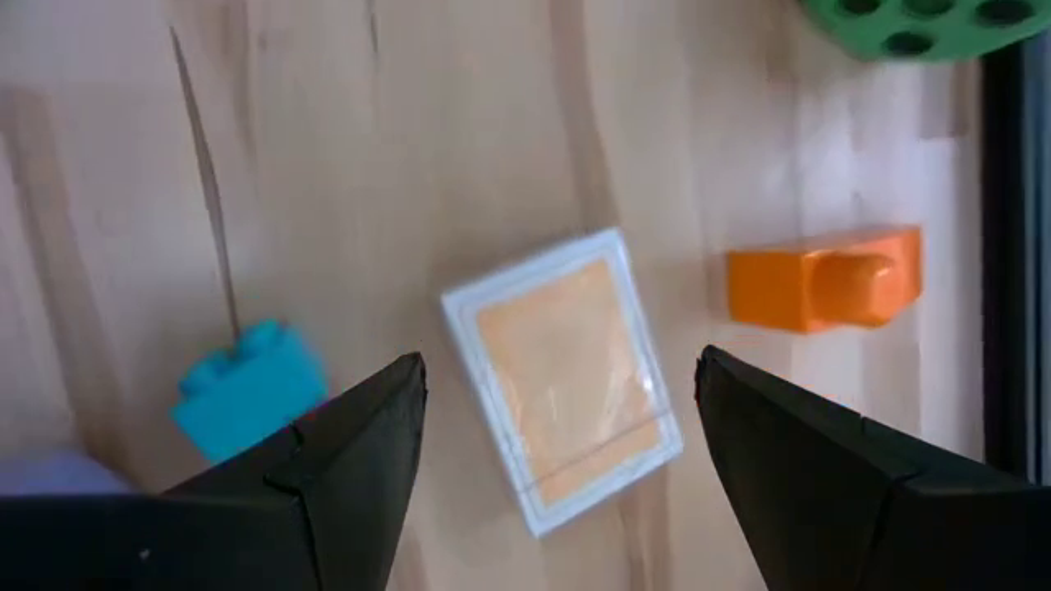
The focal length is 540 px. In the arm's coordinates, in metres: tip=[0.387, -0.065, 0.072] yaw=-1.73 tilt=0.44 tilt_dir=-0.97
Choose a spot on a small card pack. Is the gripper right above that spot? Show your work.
Small card pack: at (564, 376)
Going straight down, the gripper lands at: (484, 336)
Error right in the picture ≈ 0.029 m
Error up in the picture ≈ -0.017 m
Picture right, in the arm's axes = (cos(yaw), sin(yaw)) = (cos(-1.73), sin(-1.73)) = (-0.159, -0.987)
Picture up, in the arm's axes = (-sin(yaw), cos(yaw)) = (0.987, -0.159)
Move = error right × picture right + error up × picture up = 0.029 × (-0.159, -0.987) + (-0.017) × (0.987, -0.159) = (-0.021, -0.026) m
Goal = tip + move = (0.387, -0.065) + (-0.021, -0.026) = (0.366, -0.091) m
Distance to move = √((-0.021)² + (-0.026)²) = 0.033 m
Lined up (within 0.02 m)? 0.033 ≥ 0.02, so no
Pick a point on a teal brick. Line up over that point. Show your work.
Teal brick: at (248, 389)
Going straight down, the gripper lands at: (484, 336)
Error right in the picture ≈ -0.068 m
Error up in the picture ≈ -0.010 m
Picture right, in the arm's axes = (cos(yaw), sin(yaw)) = (cos(-1.73), sin(-1.73)) = (-0.159, -0.987)
Picture up, in the arm's axes = (-sin(yaw), cos(yaw)) = (0.987, -0.159)
Move = error right × picture right + error up × picture up = -0.068 × (-0.159, -0.987) + (-0.010) × (0.987, -0.159) = (0.001, 0.069) m
Goal = tip + move = (0.387, -0.065) + (0.001, 0.069) = (0.388, 0.004) m
Distance to move = √(0.001² + 0.069²) = 0.069 m
Lined up before moving (within 0.02 m)? 0.069 ≥ 0.02, so no
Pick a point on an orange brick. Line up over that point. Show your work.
Orange brick: at (825, 281)
Going straight down, the gripper lands at: (484, 336)
Error right in the picture ≈ 0.120 m
Error up in the picture ≈ 0.017 m
Picture right, in the arm's axes = (cos(yaw), sin(yaw)) = (cos(-1.73), sin(-1.73)) = (-0.159, -0.987)
Picture up, in the arm's axes = (-sin(yaw), cos(yaw)) = (0.987, -0.159)
Move = error right × picture right + error up × picture up = 0.120 × (-0.159, -0.987) + 0.017 × (0.987, -0.159) = (-0.002, -0.121) m
Goal = tip + move = (0.387, -0.065) + (-0.002, -0.121) = (0.385, -0.186) m
Distance to move = √((-0.002)² + (-0.121)²) = 0.121 m
Lined up before moving (within 0.02 m)? 0.121 ≥ 0.02, so no
